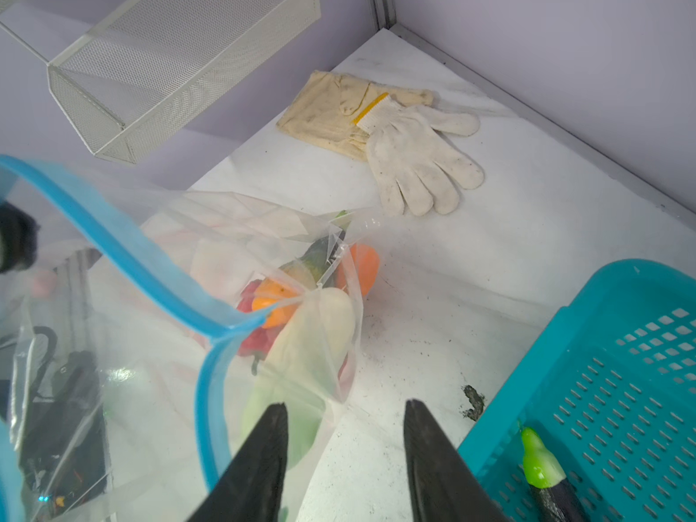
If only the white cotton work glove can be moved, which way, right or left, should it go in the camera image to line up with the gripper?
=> left
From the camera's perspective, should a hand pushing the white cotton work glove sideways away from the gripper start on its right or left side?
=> left
